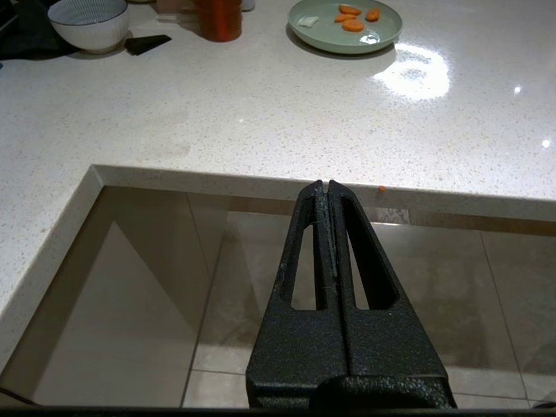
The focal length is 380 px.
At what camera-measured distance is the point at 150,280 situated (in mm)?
708

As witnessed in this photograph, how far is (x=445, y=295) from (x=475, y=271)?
0.165 meters

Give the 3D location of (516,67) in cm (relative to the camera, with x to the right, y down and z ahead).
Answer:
(39.6, -23.5, 61.4)

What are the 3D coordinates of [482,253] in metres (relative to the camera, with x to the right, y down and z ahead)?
(0.768, 0.169, 1.392)

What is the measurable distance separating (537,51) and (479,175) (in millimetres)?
373

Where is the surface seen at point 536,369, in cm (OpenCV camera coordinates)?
(78.9, 49.4, 111.5)

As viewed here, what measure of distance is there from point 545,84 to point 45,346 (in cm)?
78.0

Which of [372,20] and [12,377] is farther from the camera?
[372,20]

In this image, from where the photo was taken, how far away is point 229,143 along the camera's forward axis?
48.2cm

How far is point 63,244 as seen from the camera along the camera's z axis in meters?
0.415

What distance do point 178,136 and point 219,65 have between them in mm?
177

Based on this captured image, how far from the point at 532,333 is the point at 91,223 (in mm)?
1330

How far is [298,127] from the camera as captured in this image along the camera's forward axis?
504 mm

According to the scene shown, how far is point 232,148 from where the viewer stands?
0.477m

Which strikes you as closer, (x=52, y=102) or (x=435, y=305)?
(x=52, y=102)

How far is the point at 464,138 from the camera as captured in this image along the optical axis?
1.629ft

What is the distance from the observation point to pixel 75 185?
0.436 metres

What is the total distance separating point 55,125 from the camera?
1.659 ft

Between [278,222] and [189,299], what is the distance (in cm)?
58.2

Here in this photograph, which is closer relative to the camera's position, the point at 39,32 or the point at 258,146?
the point at 258,146

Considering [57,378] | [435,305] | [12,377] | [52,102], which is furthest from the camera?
[435,305]

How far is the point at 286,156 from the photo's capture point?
1.538 ft

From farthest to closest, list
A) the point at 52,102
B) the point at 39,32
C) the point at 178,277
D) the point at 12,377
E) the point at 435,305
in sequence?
the point at 435,305
the point at 178,277
the point at 39,32
the point at 52,102
the point at 12,377
